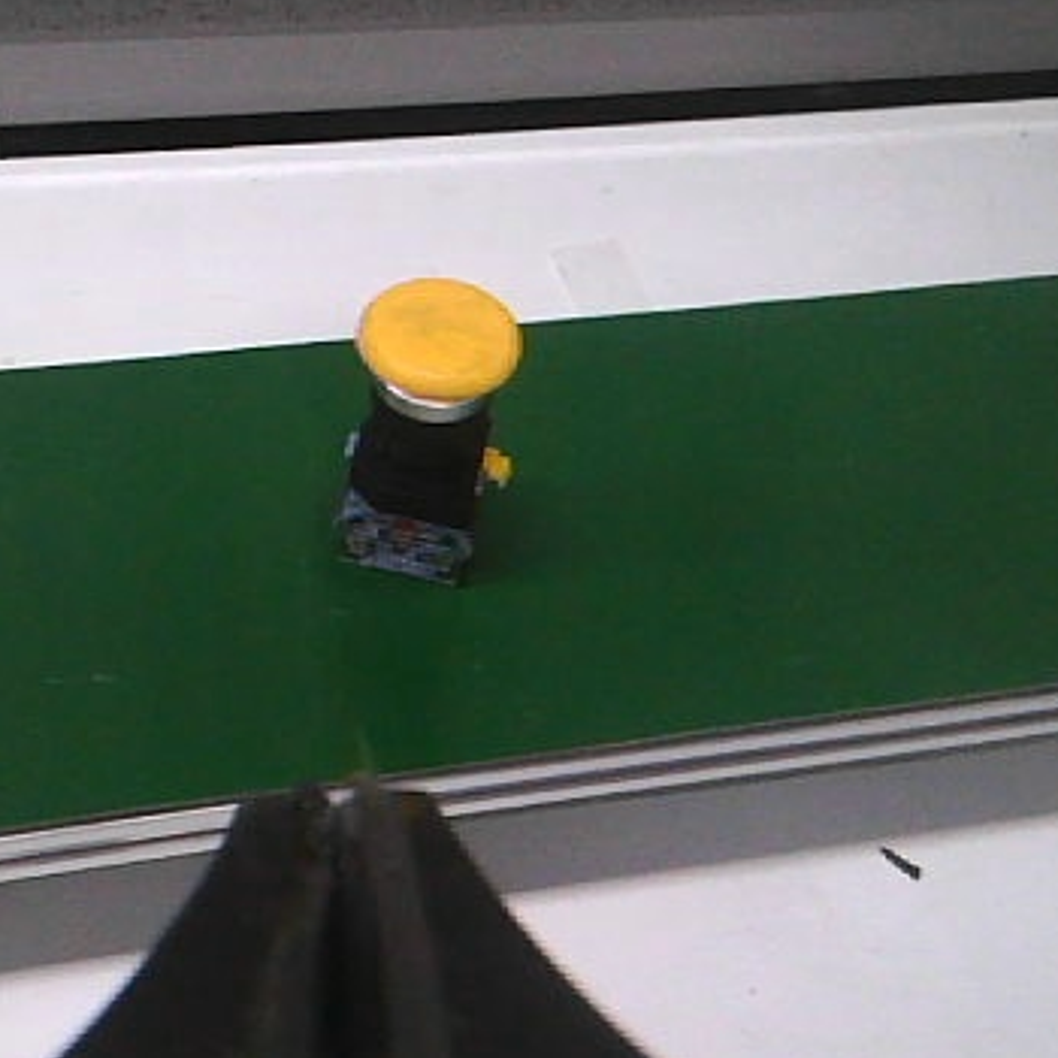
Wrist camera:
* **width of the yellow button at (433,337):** 0.04 metres.
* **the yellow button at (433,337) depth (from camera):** 0.34 metres.
